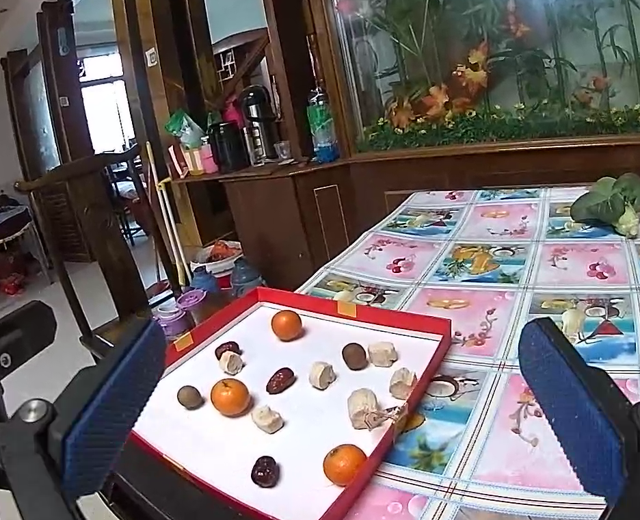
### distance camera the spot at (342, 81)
About 1629 millimeters.

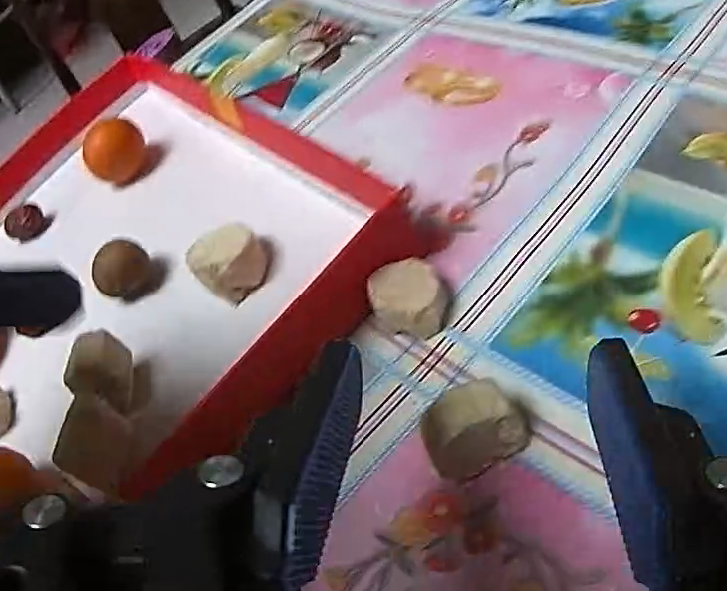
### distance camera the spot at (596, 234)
About 184 millimeters.

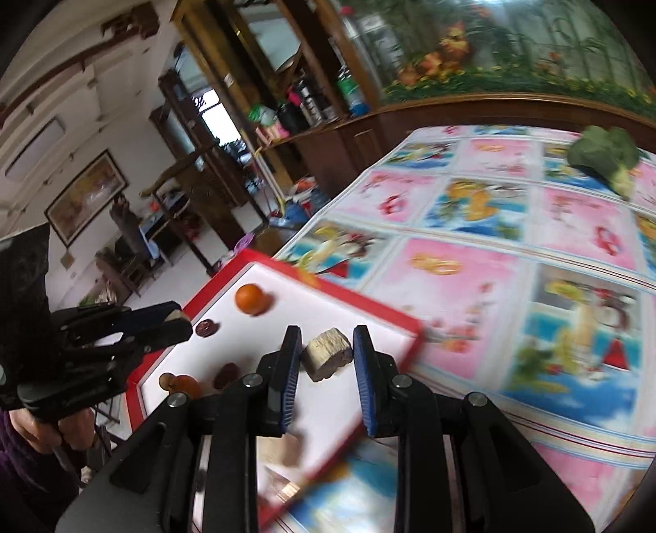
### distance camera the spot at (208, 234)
About 3331 millimeters.

